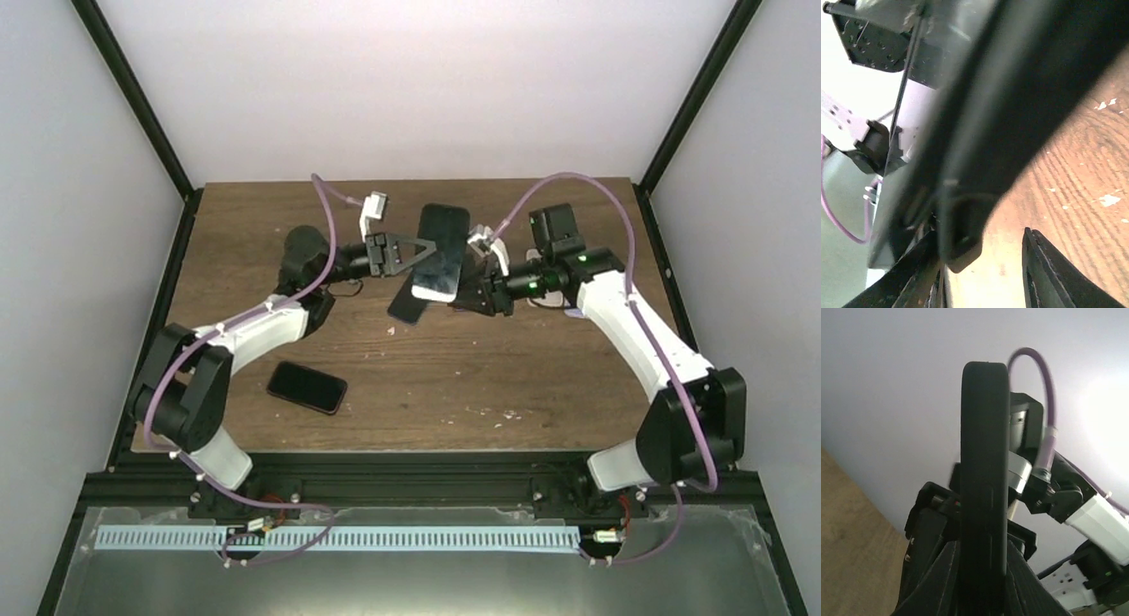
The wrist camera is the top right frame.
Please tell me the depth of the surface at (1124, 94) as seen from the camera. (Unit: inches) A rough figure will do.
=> 15 inches
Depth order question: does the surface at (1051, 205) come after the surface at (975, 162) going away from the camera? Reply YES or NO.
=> YES
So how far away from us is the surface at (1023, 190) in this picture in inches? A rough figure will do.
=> 15 inches
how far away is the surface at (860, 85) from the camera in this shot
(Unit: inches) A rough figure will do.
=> 29 inches
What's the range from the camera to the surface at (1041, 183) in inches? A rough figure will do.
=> 15 inches
